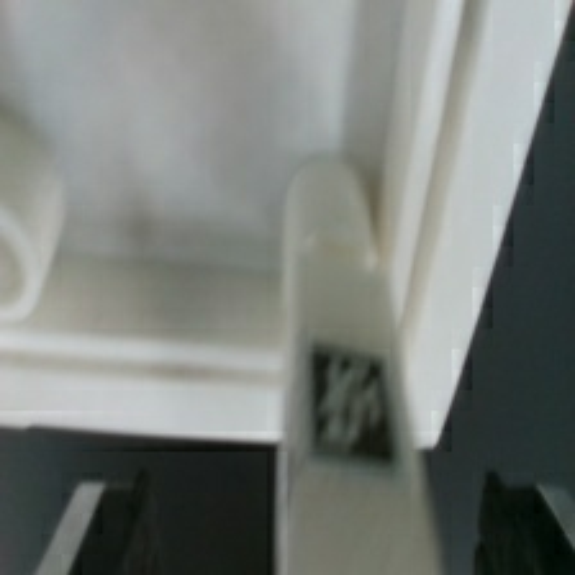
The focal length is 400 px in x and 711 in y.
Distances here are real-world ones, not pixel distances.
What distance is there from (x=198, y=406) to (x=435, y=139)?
103 mm

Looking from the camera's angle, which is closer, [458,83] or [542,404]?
[458,83]

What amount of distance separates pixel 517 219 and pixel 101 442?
21.0 centimetres

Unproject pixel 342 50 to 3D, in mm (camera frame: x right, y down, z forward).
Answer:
(17, -43, 134)

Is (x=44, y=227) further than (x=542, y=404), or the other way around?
(x=542, y=404)

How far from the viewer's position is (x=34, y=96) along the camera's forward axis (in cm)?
13.9

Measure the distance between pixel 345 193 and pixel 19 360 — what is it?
0.125m

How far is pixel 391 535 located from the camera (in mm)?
92

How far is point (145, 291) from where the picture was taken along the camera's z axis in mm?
159

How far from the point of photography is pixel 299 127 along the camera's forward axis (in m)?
0.145

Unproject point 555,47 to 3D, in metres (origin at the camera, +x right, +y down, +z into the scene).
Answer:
(0.069, -0.035, 0.106)

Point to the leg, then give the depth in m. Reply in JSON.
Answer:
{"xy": [340, 334], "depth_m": 0.114}

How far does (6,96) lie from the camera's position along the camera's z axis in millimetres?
138

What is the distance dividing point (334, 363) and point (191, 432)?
8.2 cm

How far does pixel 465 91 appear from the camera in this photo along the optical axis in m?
0.112

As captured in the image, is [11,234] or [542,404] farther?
[542,404]

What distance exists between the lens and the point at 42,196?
14.0 centimetres

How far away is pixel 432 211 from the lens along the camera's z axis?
5.04 inches
